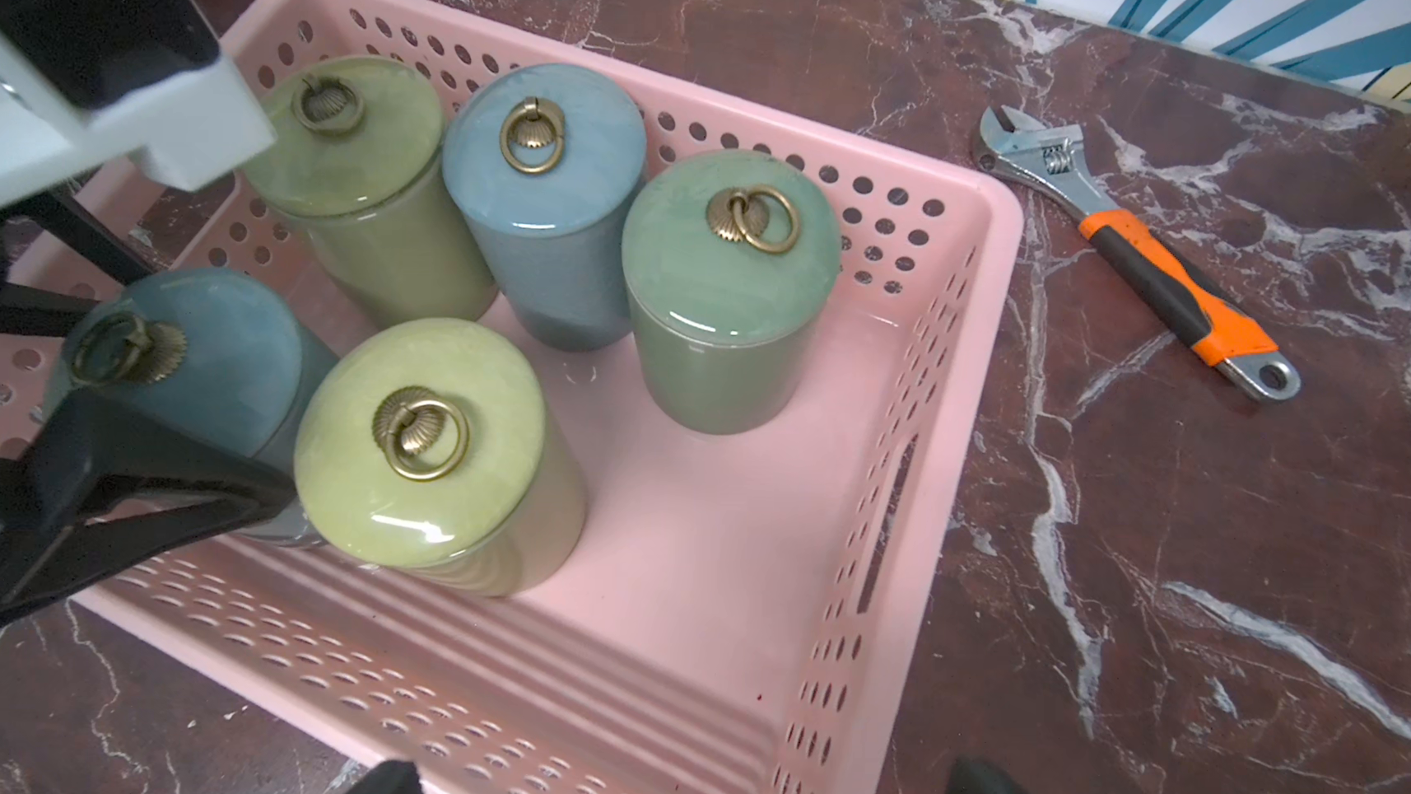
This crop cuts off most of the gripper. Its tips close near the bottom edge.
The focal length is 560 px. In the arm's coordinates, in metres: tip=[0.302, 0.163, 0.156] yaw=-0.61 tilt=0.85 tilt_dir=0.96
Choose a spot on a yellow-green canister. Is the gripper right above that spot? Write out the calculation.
Yellow-green canister: at (416, 464)
Going straight down, the gripper lands at: (679, 745)
Gap right in the picture ~ -0.078 m
Gap up in the picture ~ 0.073 m
Picture right, in the arm's axes = (cos(yaw), sin(yaw)) = (cos(-0.61), sin(-0.61)) = (0.820, -0.573)
Picture up, in the arm's axes = (-sin(yaw), cos(yaw)) = (0.573, 0.820)
Move = gap right * picture right + gap up * picture up = -0.078 * (0.820, -0.573) + 0.073 * (0.573, 0.820) = (-0.022, 0.105) m
Target = tip + move = (0.302, 0.163) + (-0.022, 0.105) = (0.280, 0.268) m
Distance to move = sqrt((-0.022)**2 + 0.105**2) = 0.107 m
Lined up (within 0.02 m)? 0.107 >= 0.02, so no
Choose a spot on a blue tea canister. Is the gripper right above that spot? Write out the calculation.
Blue tea canister: at (239, 344)
Going straight down, the gripper lands at: (679, 745)
Gap right in the picture ~ -0.146 m
Gap up in the picture ~ 0.113 m
Picture right, in the arm's axes = (cos(yaw), sin(yaw)) = (cos(-0.61), sin(-0.61)) = (0.820, -0.573)
Picture up, in the arm's axes = (-sin(yaw), cos(yaw)) = (0.573, 0.820)
Move = gap right * picture right + gap up * picture up = -0.146 * (0.820, -0.573) + 0.113 * (0.573, 0.820) = (-0.055, 0.176) m
Target = tip + move = (0.302, 0.163) + (-0.055, 0.176) = (0.247, 0.339) m
Distance to move = sqrt((-0.055)**2 + 0.176**2) = 0.184 m
Lined up (within 0.02 m)? 0.184 >= 0.02, so no
